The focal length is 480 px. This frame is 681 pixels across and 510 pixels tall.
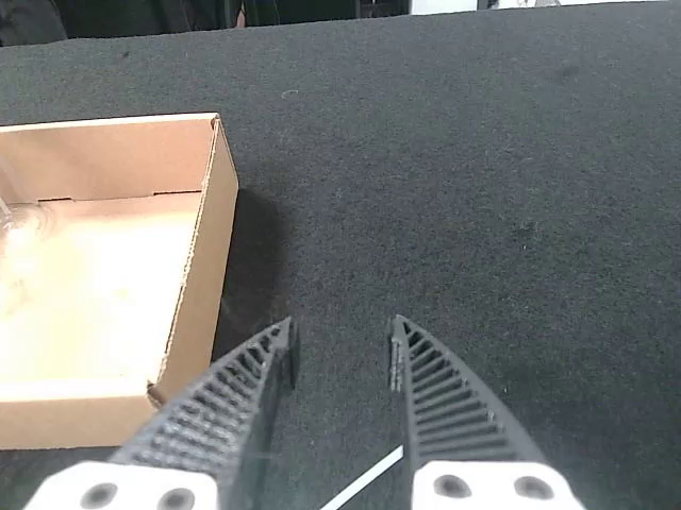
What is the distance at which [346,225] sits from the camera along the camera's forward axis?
30.8cm

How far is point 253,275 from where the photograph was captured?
289 mm

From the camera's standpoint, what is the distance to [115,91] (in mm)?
423

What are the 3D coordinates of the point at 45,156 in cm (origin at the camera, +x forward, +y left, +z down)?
(30.5, 18.2, -5.8)

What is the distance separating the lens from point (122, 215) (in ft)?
1.053

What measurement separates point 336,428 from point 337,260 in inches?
3.89

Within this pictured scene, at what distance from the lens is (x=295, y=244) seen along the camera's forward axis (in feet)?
0.991

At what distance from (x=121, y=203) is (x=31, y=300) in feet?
0.270

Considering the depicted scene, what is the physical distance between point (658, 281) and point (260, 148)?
0.878 feet

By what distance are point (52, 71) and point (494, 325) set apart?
17.83 inches

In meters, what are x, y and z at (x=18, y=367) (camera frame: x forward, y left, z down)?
(0.260, 0.169, 0.064)

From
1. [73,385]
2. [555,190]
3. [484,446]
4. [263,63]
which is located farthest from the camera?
[263,63]

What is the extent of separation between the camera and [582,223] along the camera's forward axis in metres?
0.295

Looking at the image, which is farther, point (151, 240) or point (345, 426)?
point (151, 240)

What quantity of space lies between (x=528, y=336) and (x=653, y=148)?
179 mm

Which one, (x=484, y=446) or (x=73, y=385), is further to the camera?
(x=73, y=385)

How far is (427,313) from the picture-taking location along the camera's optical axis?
264 mm

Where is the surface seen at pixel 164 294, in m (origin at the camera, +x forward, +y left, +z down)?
(0.280, 0.098, 0.027)

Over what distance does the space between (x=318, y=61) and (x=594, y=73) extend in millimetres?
224

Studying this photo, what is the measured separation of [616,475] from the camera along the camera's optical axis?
0.694 feet

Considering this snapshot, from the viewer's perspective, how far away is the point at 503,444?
0.281 ft

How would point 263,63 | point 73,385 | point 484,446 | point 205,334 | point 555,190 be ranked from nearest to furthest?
1. point 484,446
2. point 73,385
3. point 205,334
4. point 555,190
5. point 263,63

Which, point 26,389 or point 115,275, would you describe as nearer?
point 26,389
